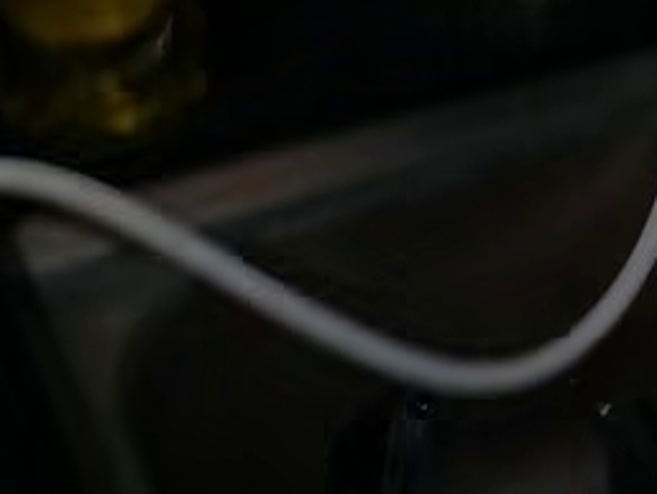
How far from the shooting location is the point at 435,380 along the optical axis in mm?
380

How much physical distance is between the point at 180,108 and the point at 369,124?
71mm

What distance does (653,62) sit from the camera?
1.435 feet

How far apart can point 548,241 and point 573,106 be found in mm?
57

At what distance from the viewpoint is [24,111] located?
1.238 ft

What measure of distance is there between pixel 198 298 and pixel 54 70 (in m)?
0.10

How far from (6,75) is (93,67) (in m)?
0.03

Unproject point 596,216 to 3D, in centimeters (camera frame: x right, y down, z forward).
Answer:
(11.6, -1.3, 44.1)

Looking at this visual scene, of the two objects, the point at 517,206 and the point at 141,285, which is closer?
the point at 141,285

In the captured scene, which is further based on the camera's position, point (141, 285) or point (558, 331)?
point (558, 331)

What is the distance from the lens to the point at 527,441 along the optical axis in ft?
1.51

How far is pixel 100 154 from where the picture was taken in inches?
14.72

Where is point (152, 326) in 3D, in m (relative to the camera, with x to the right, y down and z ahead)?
(-0.056, 0.026, 0.336)

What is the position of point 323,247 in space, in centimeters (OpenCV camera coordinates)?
(-0.2, 0.0, 38.4)

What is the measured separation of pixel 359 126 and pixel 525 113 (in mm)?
72

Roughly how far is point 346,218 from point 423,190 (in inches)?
1.34

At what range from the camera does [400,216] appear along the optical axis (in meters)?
0.40

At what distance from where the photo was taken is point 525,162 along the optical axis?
0.41 metres

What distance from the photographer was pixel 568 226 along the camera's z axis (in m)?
0.44

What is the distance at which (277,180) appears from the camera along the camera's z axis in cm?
38.1
